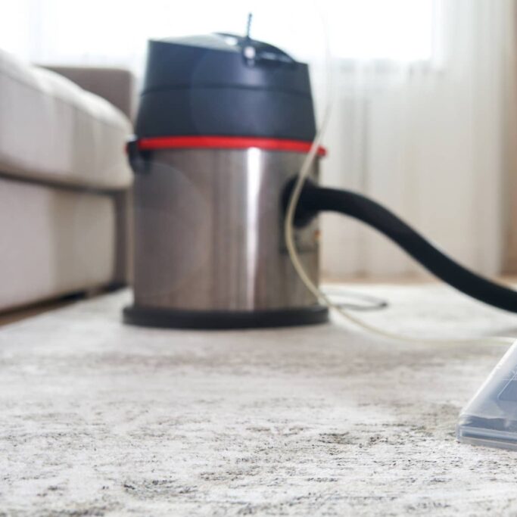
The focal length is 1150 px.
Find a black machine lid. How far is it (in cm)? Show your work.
Location: (224, 90)
Edges: (145, 84), (311, 96)
Size in the image = √((311 - 145)² + (96 - 84)²) = 166 px
True size ≈ 28.0 cm
Distance = focal length · true size / size in the image = 1150 · 28.0 / 166 = 194.0 cm
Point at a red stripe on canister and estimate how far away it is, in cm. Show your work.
Location: (225, 142)
Edges: (137, 141), (325, 149)
Size in the image = √((325 - 137)² + (149 - 141)²) = 188 px
True size ≈ 31.8 cm
Distance = focal length · true size / size in the image = 1150 · 31.8 / 188 = 194.5 cm
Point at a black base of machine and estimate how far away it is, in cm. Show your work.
Location: (224, 318)
Edges: (125, 318), (328, 318)
Size in the image = 328 - 125 = 203 px
True size ≈ 34.5 cm
Distance = focal length · true size / size in the image = 1150 · 34.5 / 203 = 195.4 cm
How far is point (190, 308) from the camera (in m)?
1.959
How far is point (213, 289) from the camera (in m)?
1.955
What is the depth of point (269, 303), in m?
1.978
